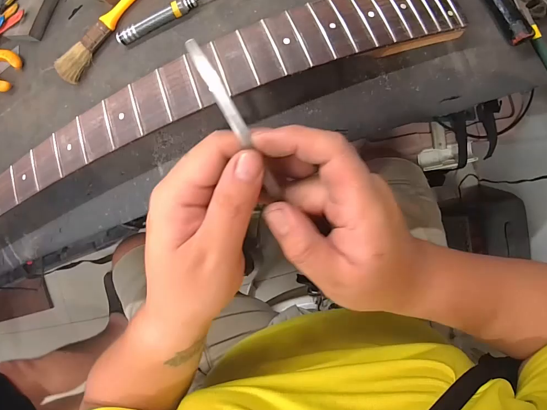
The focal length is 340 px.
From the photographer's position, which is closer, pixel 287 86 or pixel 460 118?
pixel 287 86

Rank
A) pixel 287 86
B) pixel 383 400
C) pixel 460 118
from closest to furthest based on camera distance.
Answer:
pixel 383 400, pixel 287 86, pixel 460 118

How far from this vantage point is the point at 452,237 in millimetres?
867

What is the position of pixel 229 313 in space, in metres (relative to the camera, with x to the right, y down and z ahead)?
(-0.071, 0.179, 0.536)

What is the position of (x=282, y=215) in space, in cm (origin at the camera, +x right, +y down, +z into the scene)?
(0.5, 0.6, 19.7)

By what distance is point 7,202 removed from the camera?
28.7 cm

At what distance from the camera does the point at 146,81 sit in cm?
26.7

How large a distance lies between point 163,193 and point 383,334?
0.954 ft

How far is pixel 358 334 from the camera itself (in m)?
0.355

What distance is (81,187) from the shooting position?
31.9 cm

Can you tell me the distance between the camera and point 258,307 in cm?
55.8

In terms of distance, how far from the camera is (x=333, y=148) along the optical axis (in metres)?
0.179

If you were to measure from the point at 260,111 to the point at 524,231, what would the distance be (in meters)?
0.780

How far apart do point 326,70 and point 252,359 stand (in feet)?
0.995

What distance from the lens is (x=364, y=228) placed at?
0.608 ft

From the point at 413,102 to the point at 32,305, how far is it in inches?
55.04

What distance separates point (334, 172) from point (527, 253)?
81.2 centimetres

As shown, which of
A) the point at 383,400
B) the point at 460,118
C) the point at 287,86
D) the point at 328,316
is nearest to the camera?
the point at 383,400

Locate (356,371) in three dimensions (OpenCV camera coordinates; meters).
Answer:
(0.076, 0.148, 0.271)

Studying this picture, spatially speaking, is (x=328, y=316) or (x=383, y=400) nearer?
(x=383, y=400)

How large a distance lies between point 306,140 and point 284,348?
258 mm

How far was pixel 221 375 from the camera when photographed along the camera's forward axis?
1.103 ft

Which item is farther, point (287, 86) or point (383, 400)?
point (287, 86)
